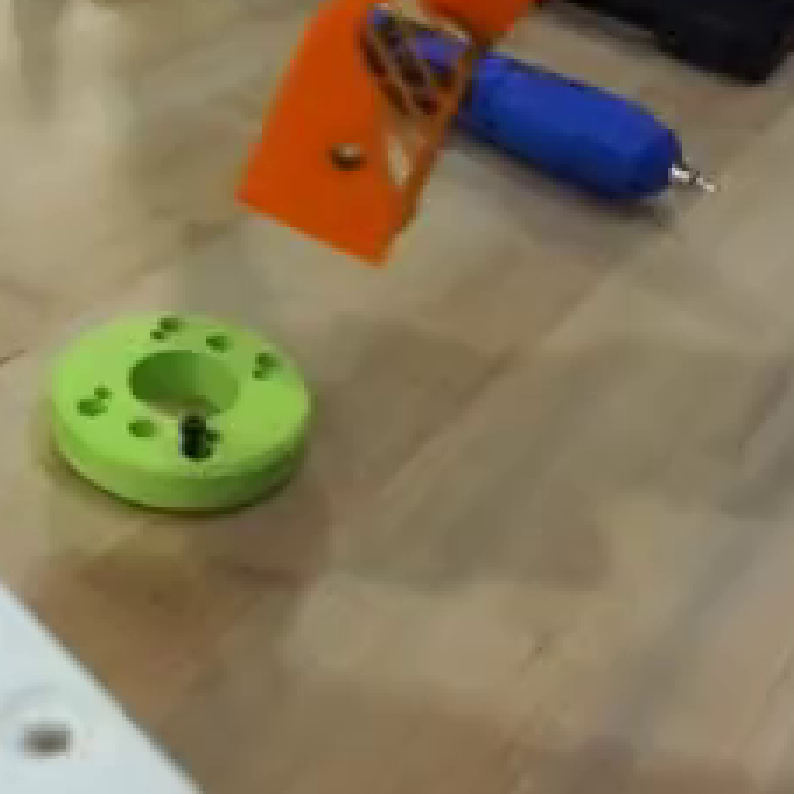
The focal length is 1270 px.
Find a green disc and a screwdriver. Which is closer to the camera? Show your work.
Green disc: at (180, 397), depth ≈ 45.0 cm
Screwdriver: at (554, 120), depth ≈ 61.7 cm
Comparison: 45.0 < 61.7
Closer to the camera: green disc
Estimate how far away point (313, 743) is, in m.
0.34
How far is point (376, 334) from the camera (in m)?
0.51
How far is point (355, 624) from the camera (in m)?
0.38
